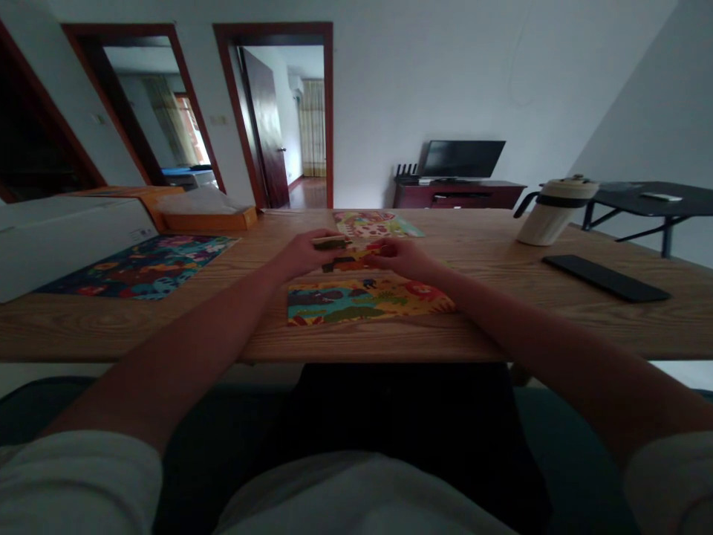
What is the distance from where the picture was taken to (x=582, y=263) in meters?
0.54

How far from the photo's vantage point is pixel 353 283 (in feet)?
1.38

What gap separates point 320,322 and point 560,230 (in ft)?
2.03

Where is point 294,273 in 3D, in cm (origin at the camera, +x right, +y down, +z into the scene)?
(-8.9, 1.1, 32.7)

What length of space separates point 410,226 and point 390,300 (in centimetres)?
43.1

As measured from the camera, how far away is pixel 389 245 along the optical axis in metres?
0.40

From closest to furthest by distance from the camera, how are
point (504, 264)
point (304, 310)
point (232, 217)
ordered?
point (304, 310)
point (504, 264)
point (232, 217)

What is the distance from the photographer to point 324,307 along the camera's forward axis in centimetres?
35.9

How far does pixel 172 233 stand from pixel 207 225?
0.10 meters

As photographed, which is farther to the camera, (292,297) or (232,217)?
(232,217)

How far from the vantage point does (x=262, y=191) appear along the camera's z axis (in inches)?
107.32

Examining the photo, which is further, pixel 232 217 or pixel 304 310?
pixel 232 217

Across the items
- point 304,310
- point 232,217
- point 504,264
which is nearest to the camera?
point 304,310

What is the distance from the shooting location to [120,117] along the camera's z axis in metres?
1.81

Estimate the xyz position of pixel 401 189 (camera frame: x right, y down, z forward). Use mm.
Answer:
(499, -1170, 2709)

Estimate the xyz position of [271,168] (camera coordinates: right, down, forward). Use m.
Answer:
(-1.075, -1.640, 2.823)

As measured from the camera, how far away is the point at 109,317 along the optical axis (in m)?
0.31

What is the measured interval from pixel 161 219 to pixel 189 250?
8.50 inches

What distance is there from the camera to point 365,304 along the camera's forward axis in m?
0.37

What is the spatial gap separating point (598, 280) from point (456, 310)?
313 millimetres

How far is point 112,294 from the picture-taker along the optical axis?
1.159ft

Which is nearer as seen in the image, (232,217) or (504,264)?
(504,264)

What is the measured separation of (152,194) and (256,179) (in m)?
2.34
